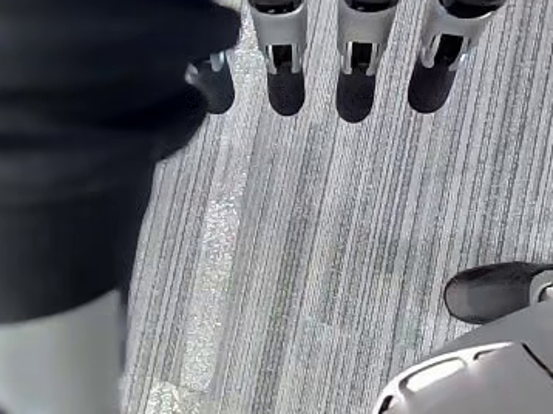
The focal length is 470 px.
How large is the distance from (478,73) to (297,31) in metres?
0.497

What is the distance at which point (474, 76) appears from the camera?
0.569m

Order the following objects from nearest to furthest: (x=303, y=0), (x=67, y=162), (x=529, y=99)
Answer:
(x=67, y=162), (x=303, y=0), (x=529, y=99)

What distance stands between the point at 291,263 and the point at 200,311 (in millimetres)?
153

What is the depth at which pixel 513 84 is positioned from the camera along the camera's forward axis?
556 millimetres

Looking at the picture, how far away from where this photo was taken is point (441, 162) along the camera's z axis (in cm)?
57.2

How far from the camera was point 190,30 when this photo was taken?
60 millimetres

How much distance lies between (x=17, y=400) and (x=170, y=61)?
2.18 inches

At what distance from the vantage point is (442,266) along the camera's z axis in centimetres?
56.3

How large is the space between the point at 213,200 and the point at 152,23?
62.1cm

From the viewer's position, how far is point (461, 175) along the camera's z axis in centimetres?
56.5

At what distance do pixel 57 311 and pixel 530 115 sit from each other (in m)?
0.594

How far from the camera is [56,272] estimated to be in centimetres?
6.7

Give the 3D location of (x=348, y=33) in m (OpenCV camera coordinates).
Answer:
(0.022, -0.054, 0.143)

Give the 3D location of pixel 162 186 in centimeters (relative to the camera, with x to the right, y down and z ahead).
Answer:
(-17.2, -3.3, 70.7)

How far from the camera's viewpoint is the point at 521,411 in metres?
0.129

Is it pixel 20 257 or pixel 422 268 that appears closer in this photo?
pixel 20 257

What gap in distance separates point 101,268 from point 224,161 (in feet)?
1.992

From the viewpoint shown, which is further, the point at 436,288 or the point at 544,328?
the point at 436,288

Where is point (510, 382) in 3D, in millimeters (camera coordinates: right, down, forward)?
(69, 51, 141)

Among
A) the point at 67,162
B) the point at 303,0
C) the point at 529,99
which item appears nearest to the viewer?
the point at 67,162

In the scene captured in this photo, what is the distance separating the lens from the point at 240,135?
666mm

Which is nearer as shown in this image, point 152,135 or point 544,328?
point 152,135
